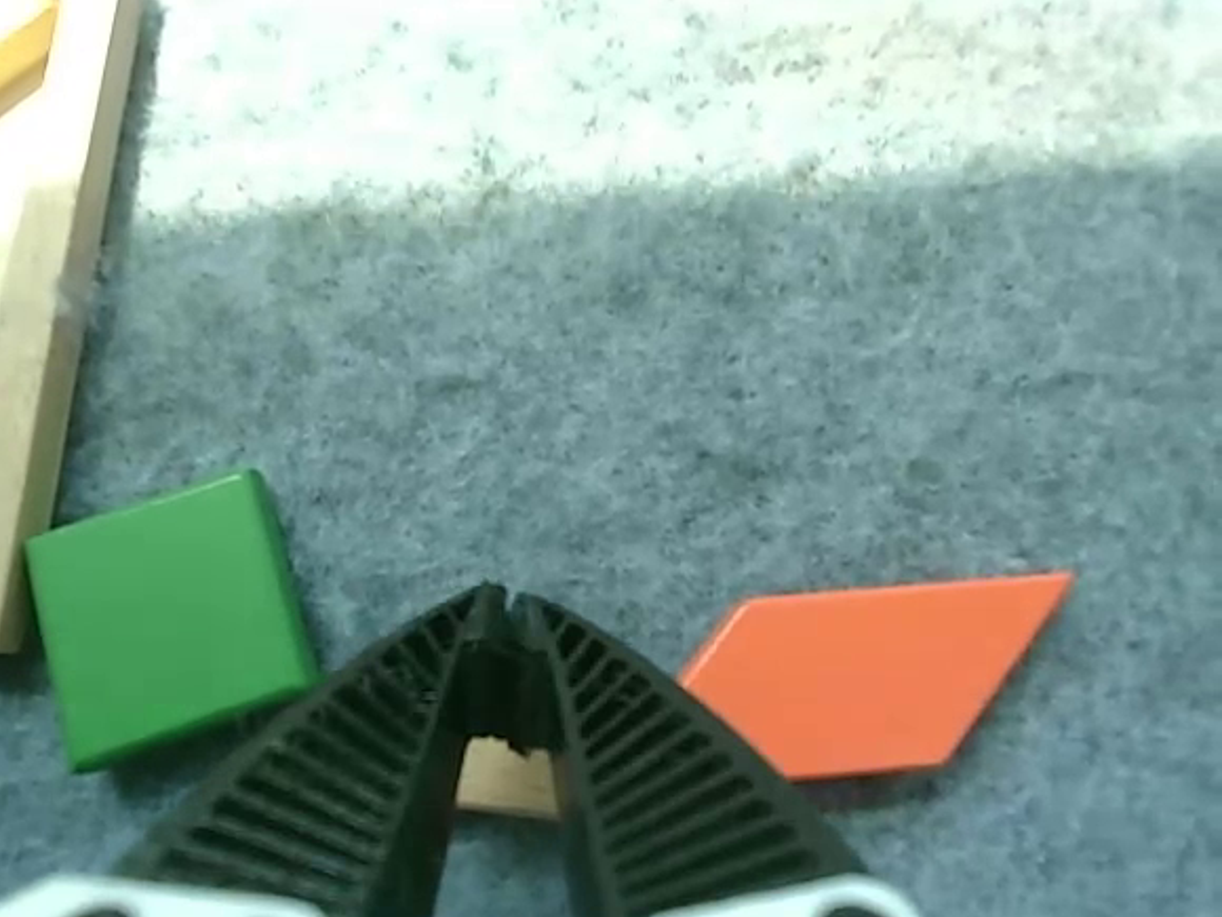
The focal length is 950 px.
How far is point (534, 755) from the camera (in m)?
0.13
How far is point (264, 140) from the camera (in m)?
0.17
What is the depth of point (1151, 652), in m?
0.14
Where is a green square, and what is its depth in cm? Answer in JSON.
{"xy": [167, 616], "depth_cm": 13.6}
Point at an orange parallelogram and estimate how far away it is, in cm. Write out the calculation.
Position in the image: (873, 669)
Edges: (873, 588), (889, 773)
Size in the image = √((889 − 873)² + (773 − 588)²) = 186 px
True size ≈ 2.5 cm
Distance = focal length × true size / size in the image = 950 × 2.5 / 186 = 12.8 cm
